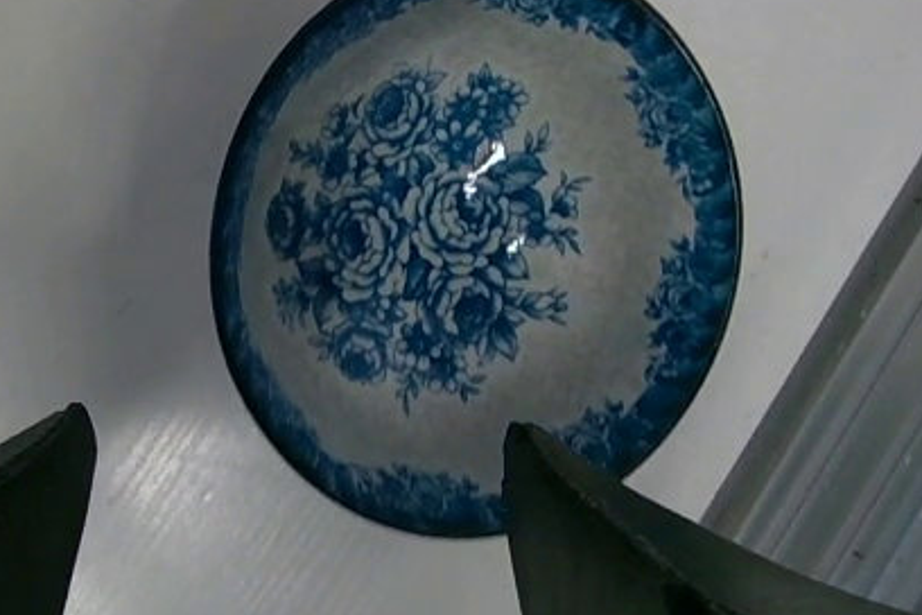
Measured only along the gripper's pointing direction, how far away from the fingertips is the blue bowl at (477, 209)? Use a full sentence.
The axial distance from the jaws to the blue bowl at (477, 209) is 3.3 inches.

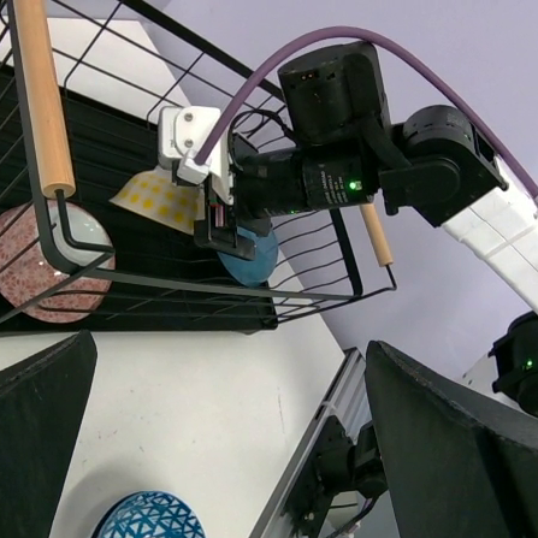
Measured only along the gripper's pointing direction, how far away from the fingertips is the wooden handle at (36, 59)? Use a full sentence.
The axial distance from the jaws to the wooden handle at (36, 59) is 8.1 inches.

